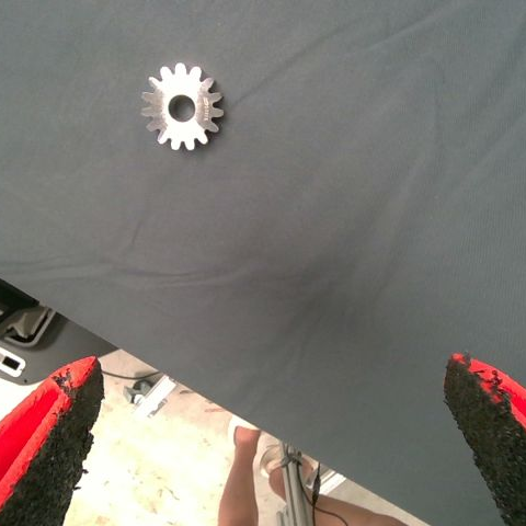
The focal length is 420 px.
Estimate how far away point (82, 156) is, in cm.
28.9
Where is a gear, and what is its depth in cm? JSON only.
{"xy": [178, 87], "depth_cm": 26.6}
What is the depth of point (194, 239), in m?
0.32
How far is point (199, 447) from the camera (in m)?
1.46
